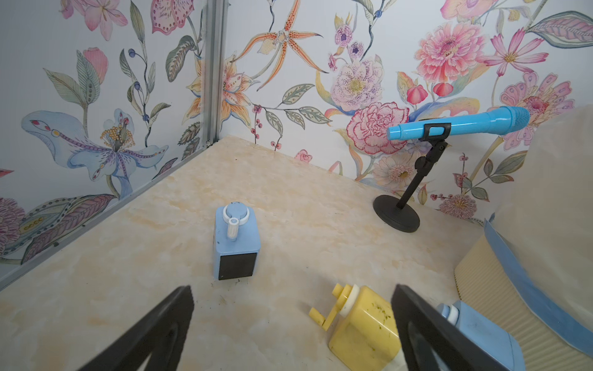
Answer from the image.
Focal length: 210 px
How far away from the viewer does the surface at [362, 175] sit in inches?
23.5 inches.
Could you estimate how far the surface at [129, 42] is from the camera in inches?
13.0 inches.
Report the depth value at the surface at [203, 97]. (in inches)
21.7 inches.
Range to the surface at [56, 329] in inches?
7.9 inches.
